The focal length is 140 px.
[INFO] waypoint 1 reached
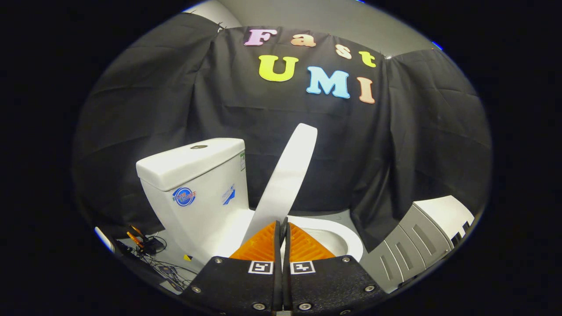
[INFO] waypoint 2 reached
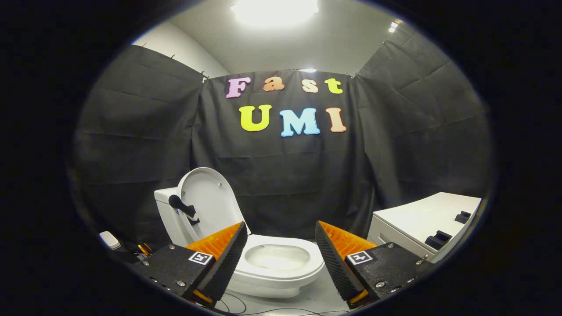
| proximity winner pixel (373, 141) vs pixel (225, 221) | pixel (225, 221) |
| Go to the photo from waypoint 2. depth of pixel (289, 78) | 1496 mm |
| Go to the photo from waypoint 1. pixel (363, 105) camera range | 1104 mm |
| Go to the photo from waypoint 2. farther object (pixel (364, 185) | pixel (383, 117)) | pixel (364, 185) |
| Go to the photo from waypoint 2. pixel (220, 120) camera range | 1402 mm |
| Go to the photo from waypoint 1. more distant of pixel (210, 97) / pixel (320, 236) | pixel (210, 97) |
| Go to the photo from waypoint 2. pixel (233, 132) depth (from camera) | 1433 mm |
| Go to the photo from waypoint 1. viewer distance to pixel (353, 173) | 1295 mm |
